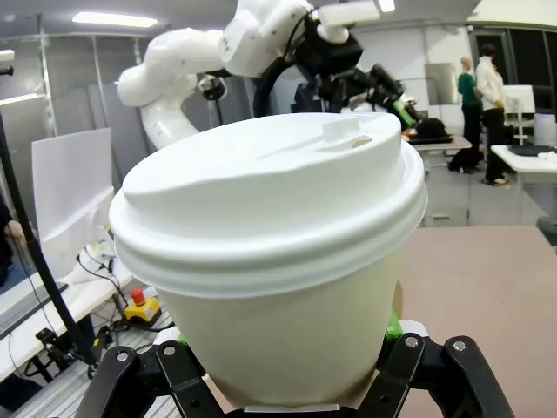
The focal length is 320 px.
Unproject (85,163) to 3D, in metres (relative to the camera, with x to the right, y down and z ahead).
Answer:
(-0.629, -0.174, 0.892)

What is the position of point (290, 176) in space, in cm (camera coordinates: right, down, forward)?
(0.2, -0.7, 5.6)

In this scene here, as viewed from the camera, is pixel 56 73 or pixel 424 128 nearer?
pixel 424 128

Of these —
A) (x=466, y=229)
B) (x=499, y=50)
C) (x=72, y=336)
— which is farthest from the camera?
(x=499, y=50)

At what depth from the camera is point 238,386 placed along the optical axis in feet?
0.286

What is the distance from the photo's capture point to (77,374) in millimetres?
620

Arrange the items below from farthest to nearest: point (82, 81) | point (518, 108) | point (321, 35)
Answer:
1. point (518, 108)
2. point (82, 81)
3. point (321, 35)

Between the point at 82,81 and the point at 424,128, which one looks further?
the point at 82,81

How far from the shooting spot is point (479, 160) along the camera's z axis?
4036 millimetres

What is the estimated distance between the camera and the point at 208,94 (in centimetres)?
209.9

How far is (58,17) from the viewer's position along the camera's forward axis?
2.110 metres

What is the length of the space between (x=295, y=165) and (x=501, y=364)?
438mm

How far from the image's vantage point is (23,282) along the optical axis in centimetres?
91.9

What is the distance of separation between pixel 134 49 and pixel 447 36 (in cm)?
530.3

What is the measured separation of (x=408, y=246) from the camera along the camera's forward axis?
68.5cm

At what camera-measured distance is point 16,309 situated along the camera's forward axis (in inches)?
27.91

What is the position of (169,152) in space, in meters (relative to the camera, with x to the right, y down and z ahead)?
(-0.034, -0.020, 0.093)

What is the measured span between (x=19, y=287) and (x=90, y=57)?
2986mm

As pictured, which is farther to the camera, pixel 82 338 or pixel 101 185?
pixel 101 185

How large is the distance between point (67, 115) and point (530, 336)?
3.606 m

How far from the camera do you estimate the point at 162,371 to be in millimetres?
88

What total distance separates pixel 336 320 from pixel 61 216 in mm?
901

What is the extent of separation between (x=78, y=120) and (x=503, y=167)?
505.6 centimetres
